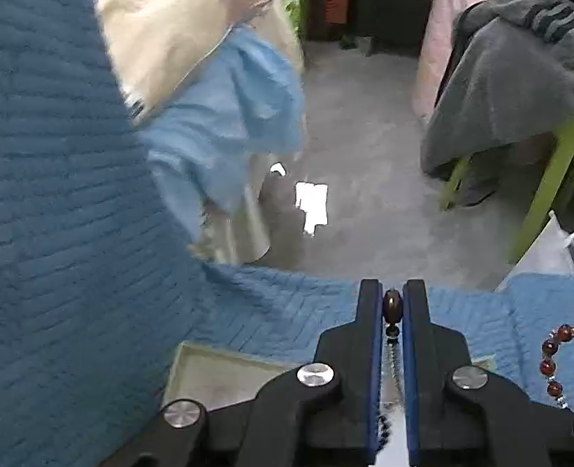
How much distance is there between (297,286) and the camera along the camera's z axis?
474 millimetres

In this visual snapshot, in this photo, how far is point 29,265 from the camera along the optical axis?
0.234 m

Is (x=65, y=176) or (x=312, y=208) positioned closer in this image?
(x=65, y=176)

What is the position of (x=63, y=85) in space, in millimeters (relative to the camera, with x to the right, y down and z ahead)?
(-154, -89, 248)

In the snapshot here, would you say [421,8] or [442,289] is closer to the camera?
[442,289]

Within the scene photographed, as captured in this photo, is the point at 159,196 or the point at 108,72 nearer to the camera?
the point at 108,72

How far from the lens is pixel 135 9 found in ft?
1.383

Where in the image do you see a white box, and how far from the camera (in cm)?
(228,361), 31.6 cm

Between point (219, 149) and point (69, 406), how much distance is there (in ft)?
1.172

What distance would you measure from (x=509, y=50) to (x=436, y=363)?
809 millimetres

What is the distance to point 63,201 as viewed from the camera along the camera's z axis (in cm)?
26.5

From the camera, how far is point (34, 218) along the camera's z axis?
0.239m

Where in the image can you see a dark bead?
[392, 302]

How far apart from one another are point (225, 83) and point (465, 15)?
61.6cm

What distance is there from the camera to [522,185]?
3.584ft

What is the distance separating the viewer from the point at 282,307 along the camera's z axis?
0.457 metres

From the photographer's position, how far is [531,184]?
1094 mm

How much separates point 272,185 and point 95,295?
87.2 centimetres

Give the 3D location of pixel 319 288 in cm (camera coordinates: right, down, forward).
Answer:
(3.4, 6.1, 47.2)

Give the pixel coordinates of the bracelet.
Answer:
(556, 354)
